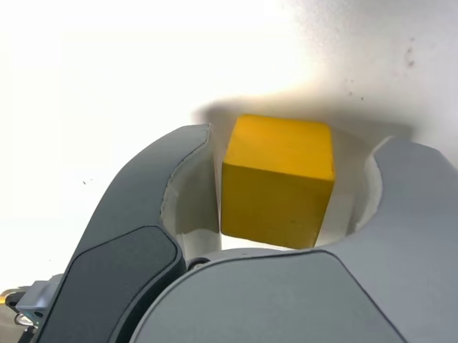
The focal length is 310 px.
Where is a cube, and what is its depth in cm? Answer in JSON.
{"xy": [278, 180], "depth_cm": 11.0}
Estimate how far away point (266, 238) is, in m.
0.125
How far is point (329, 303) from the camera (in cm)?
5.1
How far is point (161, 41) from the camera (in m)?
0.132
